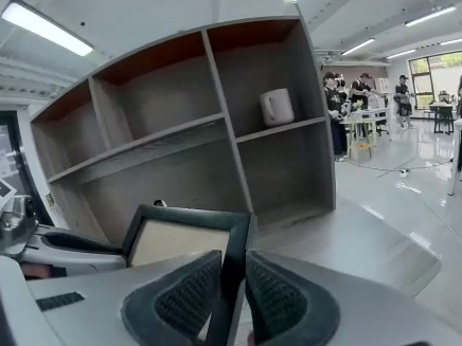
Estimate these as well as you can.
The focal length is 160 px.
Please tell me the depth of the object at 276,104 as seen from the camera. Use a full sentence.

Along the camera's viewing axis, the object at 276,104 is 385 millimeters out.

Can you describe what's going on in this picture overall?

A gripper's dark, ridged fingers reach in from the bottom of a tilted, wide-angle view, close to a dark-framed object with a pale panel. Behind them stands a grey shelving unit with a light-coloured mug in one compartment. To the right, a bright room with a glossy floor and strip lights stretches back to a group of people in dark clothing near some tables.

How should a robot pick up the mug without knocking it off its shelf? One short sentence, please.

Approach slowly from the open front, grip it gently by the body or handle, and lift it clear of the shelf before pulling it out.

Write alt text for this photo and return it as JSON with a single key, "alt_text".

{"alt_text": "Tilted wide-angle view past gripper fingers holding or touching a dark-framed object, with a mug on a grey shelving unit and people in a bright room beyond."}

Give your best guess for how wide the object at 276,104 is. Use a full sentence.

The span of the object at 276,104 from edge to edge is 78 millimeters.

